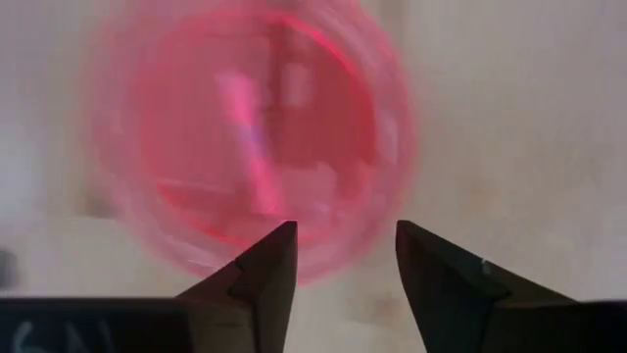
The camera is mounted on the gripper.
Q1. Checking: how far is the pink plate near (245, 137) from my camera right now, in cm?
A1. 17.1 centimeters.

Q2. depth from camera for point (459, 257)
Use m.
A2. 0.077 meters.

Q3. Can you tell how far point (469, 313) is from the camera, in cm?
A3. 6.4 centimeters.

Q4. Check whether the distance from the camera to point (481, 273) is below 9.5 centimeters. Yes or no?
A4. Yes.

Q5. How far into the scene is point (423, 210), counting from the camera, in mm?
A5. 176 millimeters.

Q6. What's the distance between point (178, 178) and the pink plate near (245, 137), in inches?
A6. 1.9 inches.

